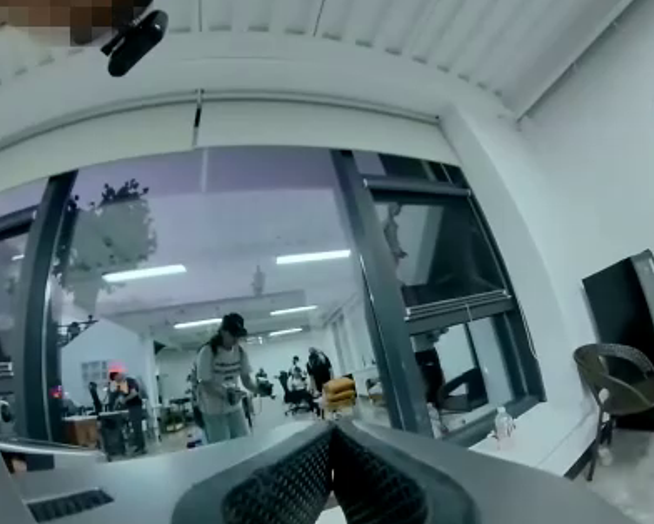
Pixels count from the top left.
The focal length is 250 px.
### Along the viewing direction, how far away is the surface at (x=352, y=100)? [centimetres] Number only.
177.0

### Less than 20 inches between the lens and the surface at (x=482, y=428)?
nope

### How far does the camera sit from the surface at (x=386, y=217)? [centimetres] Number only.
150.2

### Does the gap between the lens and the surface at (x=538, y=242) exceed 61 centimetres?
yep

